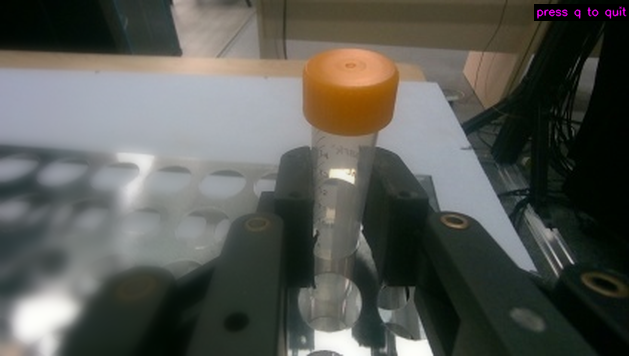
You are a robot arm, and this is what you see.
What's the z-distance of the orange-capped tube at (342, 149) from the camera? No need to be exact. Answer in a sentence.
The orange-capped tube at (342, 149) is at a depth of 7 centimeters.
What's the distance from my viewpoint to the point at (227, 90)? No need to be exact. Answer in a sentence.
The camera is separated from the point at (227, 90) by 35 centimeters.
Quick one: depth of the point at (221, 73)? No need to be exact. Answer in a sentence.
The point at (221, 73) appears at a camera distance of 42 centimeters.
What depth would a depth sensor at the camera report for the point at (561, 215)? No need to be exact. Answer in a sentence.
The distance between the lens and the point at (561, 215) is 109 centimeters.
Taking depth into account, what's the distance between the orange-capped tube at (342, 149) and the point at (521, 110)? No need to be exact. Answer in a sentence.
The distance of the orange-capped tube at (342, 149) from the point at (521, 110) is about 137 centimeters.
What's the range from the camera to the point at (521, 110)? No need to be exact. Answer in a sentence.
From the lens, the point at (521, 110) is about 118 centimeters away.
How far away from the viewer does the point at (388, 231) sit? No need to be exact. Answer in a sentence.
From the viewpoint of this photo, the point at (388, 231) is 8 centimeters away.
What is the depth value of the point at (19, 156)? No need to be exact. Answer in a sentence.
From the lens, the point at (19, 156) is about 14 centimeters away.
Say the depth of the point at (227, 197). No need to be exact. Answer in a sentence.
From the lens, the point at (227, 197) is about 13 centimeters away.
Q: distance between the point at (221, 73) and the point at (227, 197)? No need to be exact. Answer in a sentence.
A straight line from the point at (221, 73) to the point at (227, 197) would be 34 centimeters long.
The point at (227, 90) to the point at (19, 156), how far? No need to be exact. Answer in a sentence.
Taking depth into account, the point at (227, 90) and the point at (19, 156) are 22 centimeters apart.
